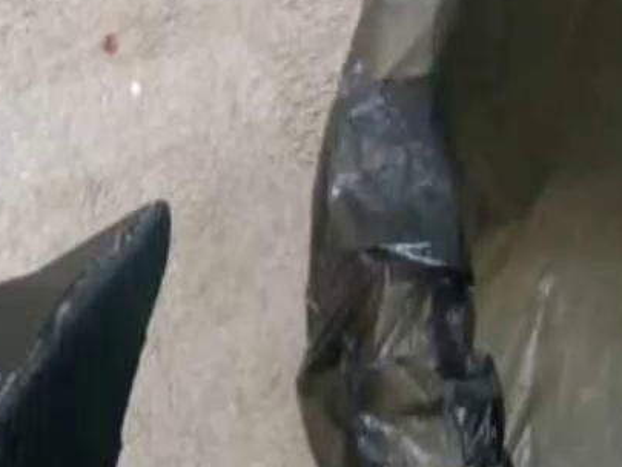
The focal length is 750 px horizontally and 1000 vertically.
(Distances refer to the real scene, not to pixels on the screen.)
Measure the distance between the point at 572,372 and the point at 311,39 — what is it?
193mm

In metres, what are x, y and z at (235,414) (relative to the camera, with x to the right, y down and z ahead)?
(-0.032, 0.060, 0.339)

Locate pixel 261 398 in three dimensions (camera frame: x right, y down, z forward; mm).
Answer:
(-21, 56, 343)

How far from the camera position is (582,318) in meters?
0.355

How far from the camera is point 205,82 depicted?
40.4cm

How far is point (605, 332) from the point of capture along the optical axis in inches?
13.92

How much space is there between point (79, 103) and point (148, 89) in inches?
1.33

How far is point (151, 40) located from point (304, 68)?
0.081 m

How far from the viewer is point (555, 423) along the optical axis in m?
0.349

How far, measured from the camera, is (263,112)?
40.1cm

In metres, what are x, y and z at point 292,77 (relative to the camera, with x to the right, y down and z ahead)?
(-0.009, -0.063, 0.410)

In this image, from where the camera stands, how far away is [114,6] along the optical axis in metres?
0.416

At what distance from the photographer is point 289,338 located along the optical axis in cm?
35.5

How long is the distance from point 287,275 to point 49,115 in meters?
0.133

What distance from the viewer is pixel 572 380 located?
353mm

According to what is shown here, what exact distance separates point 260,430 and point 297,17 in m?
0.179

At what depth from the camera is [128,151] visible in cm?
38.5
